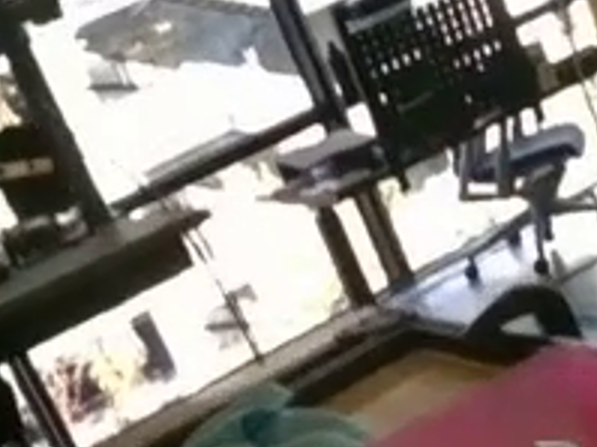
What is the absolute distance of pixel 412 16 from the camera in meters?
2.475

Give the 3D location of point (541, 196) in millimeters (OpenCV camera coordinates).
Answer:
(872, -91, 3534)

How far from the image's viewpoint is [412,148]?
2.495m

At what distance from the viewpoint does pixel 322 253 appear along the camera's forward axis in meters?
3.718

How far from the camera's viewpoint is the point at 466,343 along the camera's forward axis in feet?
2.520

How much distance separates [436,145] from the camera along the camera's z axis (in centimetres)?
251.8

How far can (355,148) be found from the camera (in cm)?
272.1

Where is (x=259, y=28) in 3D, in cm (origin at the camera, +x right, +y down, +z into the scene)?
(-15.0, -73.8, 383.9)

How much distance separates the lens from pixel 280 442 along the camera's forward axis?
698mm

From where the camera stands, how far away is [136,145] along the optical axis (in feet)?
12.182

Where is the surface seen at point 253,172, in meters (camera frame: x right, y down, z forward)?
(-0.167, -0.182, 3.665)

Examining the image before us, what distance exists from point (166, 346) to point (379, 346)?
107.19 inches

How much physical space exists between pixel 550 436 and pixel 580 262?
314.1 centimetres

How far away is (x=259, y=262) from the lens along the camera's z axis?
3652mm
